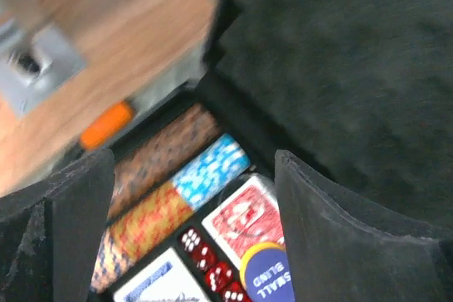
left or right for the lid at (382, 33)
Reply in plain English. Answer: Looks like right.
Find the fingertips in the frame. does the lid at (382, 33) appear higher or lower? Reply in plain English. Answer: The lid at (382, 33) is higher in the frame.
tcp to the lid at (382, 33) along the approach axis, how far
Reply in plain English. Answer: Close to 3.9 inches.
